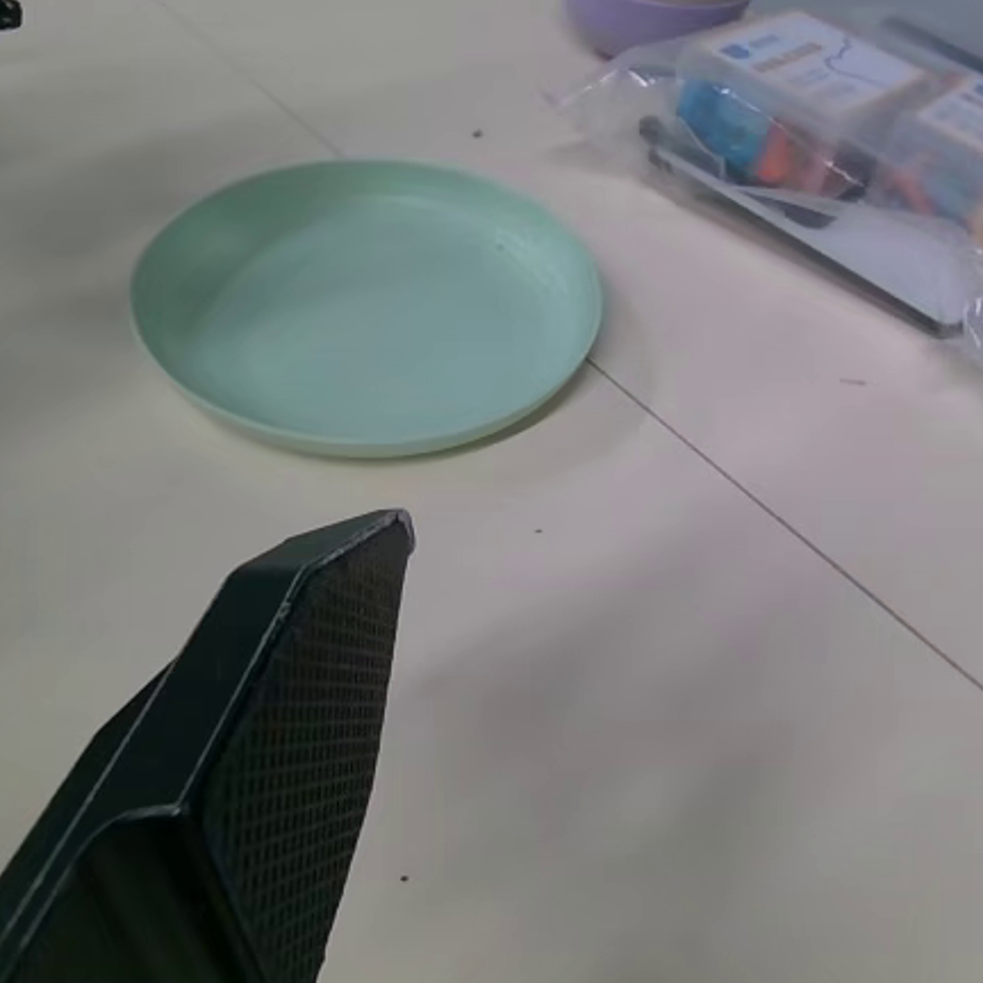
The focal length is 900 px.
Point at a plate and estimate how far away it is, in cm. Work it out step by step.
Position in the image: (365, 299)
Opposite edges: (130, 309), (601, 309)
Apparent size = 601 - 130 = 471 px
True size ≈ 19.7 cm
Depth = focal length × true size / apparent size = 900 × 19.7 / 471 = 37.6 cm
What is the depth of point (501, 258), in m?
0.427
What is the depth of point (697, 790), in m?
0.269
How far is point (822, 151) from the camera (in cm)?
47.1
